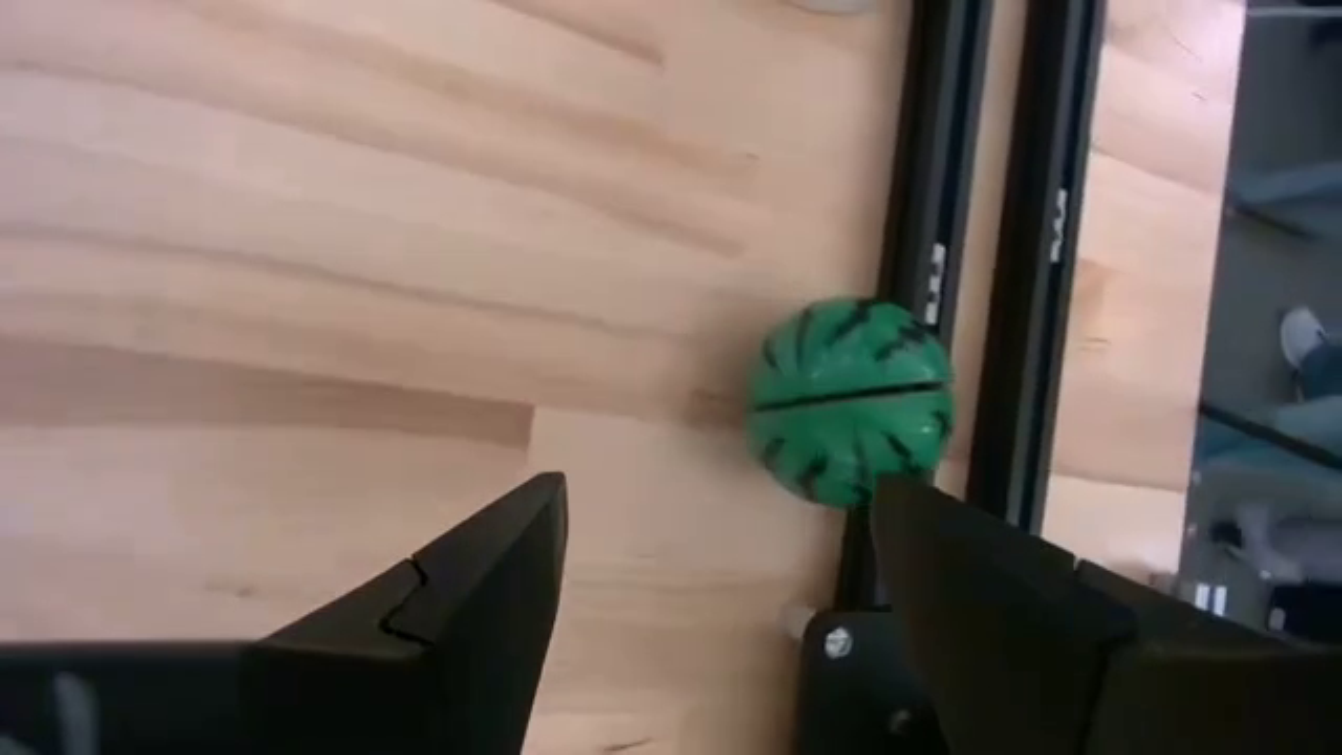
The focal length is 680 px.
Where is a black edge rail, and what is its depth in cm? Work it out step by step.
Location: (1028, 418)
Endpoints: (999, 258), (1074, 267)
Apparent size = sqrt((1074 - 999)^2 + (267 - 258)^2) = 76 px
Physical size: about 2.7 cm
Depth = focal length * physical size / apparent size = 680 * 2.7 / 76 = 24.2 cm
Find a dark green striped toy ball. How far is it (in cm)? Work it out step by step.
Location: (850, 420)
Endpoints: (850, 300), (850, 506)
Apparent size = 506 - 300 = 206 px
Physical size: about 5.6 cm
Depth = focal length * physical size / apparent size = 680 * 5.6 / 206 = 18.5 cm
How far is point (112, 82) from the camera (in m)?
0.166
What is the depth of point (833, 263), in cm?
23.6
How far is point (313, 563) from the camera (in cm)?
18.2
